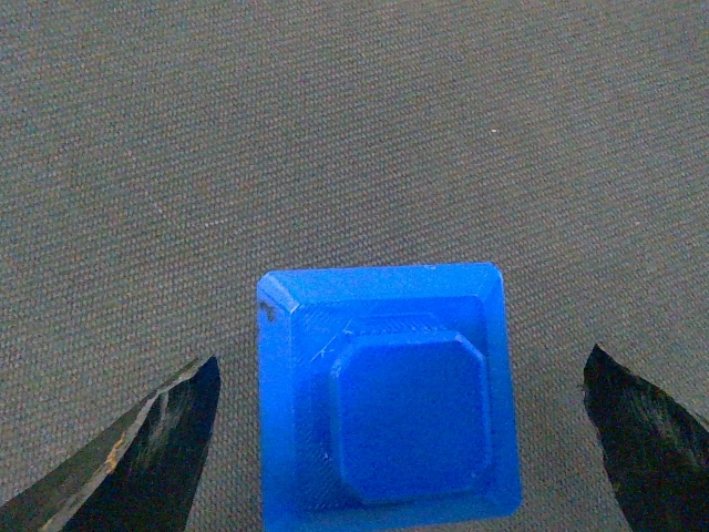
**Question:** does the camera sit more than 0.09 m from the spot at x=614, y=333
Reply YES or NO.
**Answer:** YES.

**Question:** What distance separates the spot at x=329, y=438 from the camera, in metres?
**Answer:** Roughly 0.07 m.

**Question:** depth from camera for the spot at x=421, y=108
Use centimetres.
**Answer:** Roughly 16 cm.

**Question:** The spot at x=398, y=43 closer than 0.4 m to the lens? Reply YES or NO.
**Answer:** YES.

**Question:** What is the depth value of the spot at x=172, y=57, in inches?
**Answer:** Roughly 6 in.

